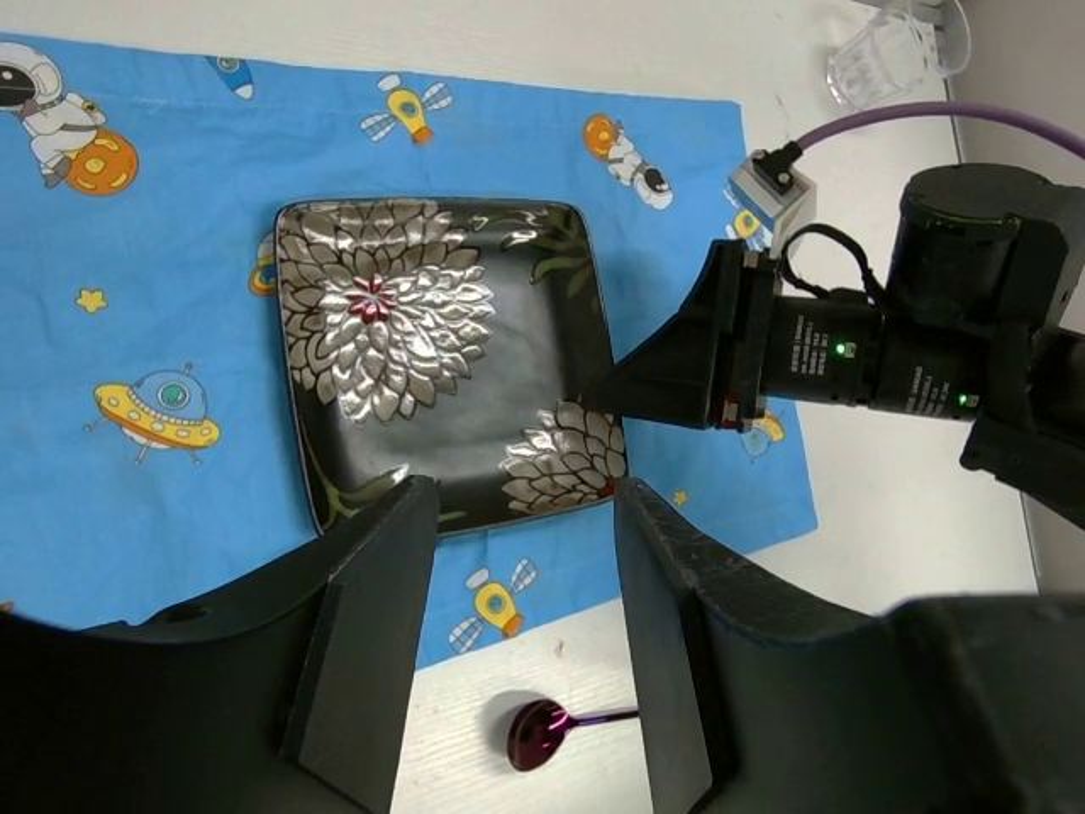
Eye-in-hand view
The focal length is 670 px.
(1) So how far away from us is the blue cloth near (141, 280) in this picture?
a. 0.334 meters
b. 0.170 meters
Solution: a
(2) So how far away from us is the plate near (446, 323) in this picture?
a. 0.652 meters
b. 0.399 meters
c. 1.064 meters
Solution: b
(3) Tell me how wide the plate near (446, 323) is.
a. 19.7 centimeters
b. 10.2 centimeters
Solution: a
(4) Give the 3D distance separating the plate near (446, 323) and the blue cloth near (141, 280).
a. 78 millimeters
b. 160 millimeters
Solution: b
